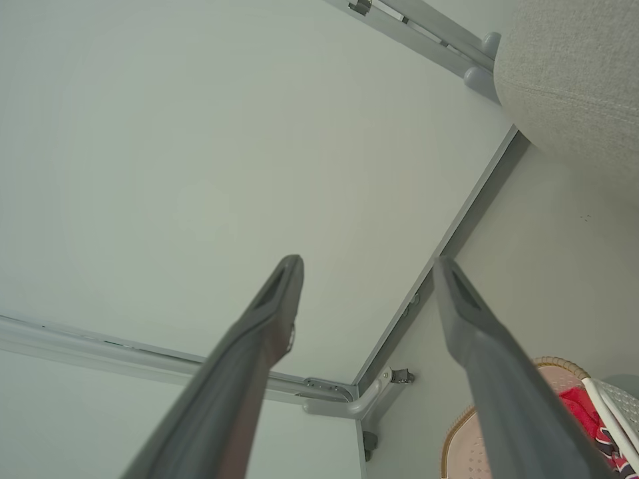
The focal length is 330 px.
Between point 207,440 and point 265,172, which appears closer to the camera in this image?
point 207,440

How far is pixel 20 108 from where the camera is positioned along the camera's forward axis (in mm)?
673

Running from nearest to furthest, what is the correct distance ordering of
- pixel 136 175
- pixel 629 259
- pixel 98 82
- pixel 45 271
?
pixel 629 259, pixel 98 82, pixel 136 175, pixel 45 271

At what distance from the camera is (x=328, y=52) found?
0.627m

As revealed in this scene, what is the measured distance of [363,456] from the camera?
86.5cm

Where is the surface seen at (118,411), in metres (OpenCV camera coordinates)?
(-0.453, 0.391, 0.775)

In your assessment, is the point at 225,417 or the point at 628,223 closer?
the point at 225,417

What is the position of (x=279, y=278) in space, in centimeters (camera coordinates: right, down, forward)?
(-1.2, 1.2, 9.9)

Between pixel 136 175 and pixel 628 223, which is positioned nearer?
pixel 628 223

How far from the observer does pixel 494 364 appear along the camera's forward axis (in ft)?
0.222

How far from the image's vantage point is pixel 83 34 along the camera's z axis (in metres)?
0.615

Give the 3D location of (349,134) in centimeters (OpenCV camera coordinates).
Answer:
(6.5, -22.5, 69.7)

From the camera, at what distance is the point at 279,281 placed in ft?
0.321

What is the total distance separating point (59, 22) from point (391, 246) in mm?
798

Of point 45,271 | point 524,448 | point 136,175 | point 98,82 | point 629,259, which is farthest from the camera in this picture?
point 45,271

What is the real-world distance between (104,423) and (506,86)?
3.201 ft

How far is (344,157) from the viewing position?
72.1 centimetres

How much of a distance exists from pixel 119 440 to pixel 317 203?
2.187ft

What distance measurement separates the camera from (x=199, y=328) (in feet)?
3.110

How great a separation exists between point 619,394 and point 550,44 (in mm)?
376

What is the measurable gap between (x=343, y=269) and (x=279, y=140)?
1.182ft

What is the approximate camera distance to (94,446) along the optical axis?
0.701 meters

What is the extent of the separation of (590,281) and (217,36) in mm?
783
